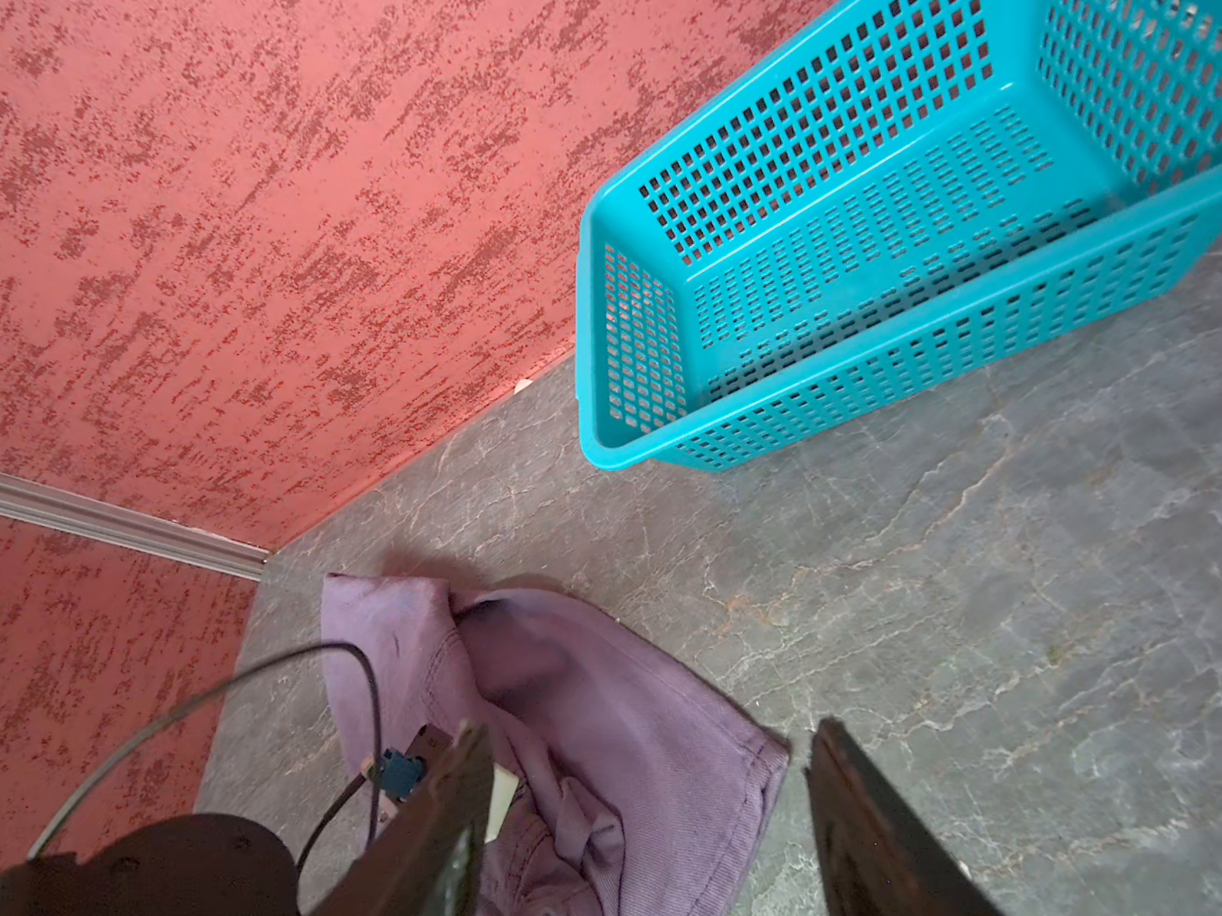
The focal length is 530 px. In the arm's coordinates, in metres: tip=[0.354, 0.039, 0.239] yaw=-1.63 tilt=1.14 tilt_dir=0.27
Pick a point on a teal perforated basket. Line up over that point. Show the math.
Teal perforated basket: pixel (962, 173)
Going straight down, the gripper lands at: (922, 803)
Error right in the image ~ 0.121 m
Error up in the image ~ 0.353 m
Image right, in the arm's axes = (cos(yaw), sin(yaw)) = (cos(-1.63), sin(-1.63)) = (-0.059, -0.998)
Image up, in the arm's axes = (-sin(yaw), cos(yaw)) = (0.998, -0.059)
Move = error right * image right + error up * image up = 0.121 * (-0.059, -0.998) + 0.353 * (0.998, -0.059) = (0.345, -0.142) m
Goal = tip + move = (0.354, 0.039) + (0.345, -0.142) = (0.699, -0.103) m
Length of the move = sqrt(0.345**2 + (-0.142)**2) = 0.373 m
Lined up already (within 0.02 m)? 0.373 >= 0.02, so no
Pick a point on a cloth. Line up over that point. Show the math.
Cloth: pixel (649, 773)
Going straight down, the gripper lands at: (922, 803)
Error right in the image ~ -0.155 m
Error up in the image ~ 0.017 m
Image right, in the arm's axes = (cos(yaw), sin(yaw)) = (cos(-1.63), sin(-1.63)) = (-0.059, -0.998)
Image up, in the arm's axes = (-sin(yaw), cos(yaw)) = (0.998, -0.059)
Move = error right * image right + error up * image up = -0.155 * (-0.059, -0.998) + 0.017 * (0.998, -0.059) = (0.026, 0.154) m
Goal = tip + move = (0.354, 0.039) + (0.026, 0.154) = (0.380, 0.193) m
Length of the move = sqrt(0.026**2 + 0.154**2) = 0.156 m
Lined up already (within 0.02 m)? 0.156 >= 0.02, so no
